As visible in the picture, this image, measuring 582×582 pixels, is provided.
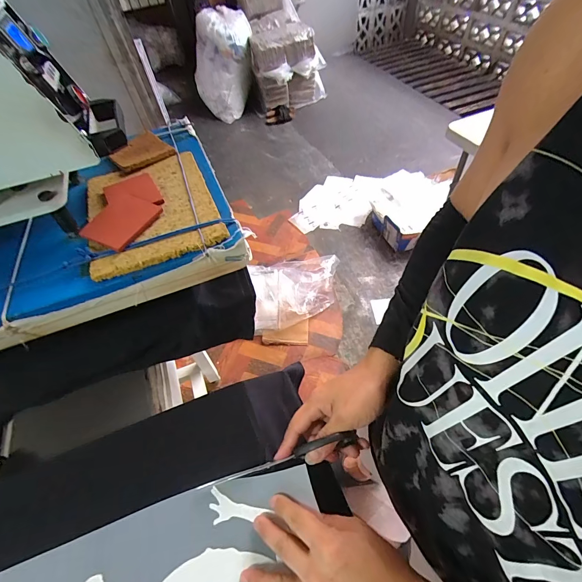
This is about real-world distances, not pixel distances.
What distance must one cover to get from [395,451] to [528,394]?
0.183 m

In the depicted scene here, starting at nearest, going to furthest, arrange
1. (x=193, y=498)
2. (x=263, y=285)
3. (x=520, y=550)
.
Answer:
1. (x=520, y=550)
2. (x=193, y=498)
3. (x=263, y=285)

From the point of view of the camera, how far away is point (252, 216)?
7.361 feet

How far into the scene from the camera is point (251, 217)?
2.232m

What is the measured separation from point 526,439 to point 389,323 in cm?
18.1

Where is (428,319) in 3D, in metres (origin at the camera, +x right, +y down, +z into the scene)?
(0.112, 0.023, 0.263)

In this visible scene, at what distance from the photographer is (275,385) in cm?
44.4

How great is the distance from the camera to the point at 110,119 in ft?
1.626

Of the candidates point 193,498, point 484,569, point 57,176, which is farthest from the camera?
point 57,176

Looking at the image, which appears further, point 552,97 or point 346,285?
point 346,285

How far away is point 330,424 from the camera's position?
33.7 cm

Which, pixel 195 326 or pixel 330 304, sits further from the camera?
pixel 330 304

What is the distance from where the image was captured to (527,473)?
0.205m

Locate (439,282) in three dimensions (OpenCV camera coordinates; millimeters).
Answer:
(117, -7, 253)

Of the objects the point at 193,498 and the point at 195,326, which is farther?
the point at 195,326

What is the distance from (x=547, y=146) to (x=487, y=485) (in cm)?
23.1

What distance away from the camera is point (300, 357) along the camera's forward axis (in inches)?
58.44

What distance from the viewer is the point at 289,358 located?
1.489 m

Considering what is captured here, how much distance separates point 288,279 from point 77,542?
1376mm

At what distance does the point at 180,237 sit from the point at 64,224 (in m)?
0.170

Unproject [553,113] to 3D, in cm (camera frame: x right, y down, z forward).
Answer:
(14.6, -9.9, 18.0)

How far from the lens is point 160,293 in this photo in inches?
18.11

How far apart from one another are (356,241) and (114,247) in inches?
67.89
